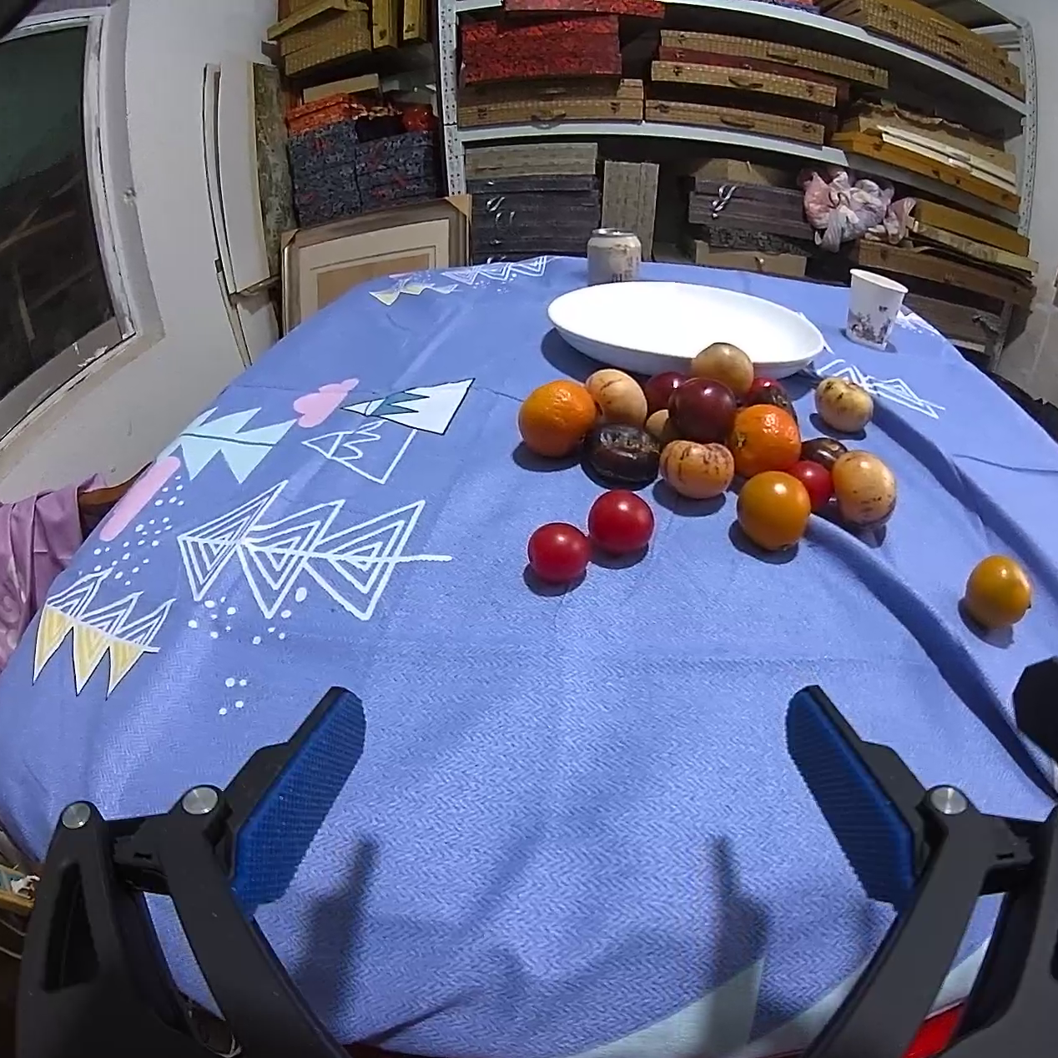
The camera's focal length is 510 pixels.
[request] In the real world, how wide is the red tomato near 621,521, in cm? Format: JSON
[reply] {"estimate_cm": 3}
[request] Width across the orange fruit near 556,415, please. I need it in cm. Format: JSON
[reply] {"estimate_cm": 4}
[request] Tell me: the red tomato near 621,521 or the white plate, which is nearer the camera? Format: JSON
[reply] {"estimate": "red tomato"}
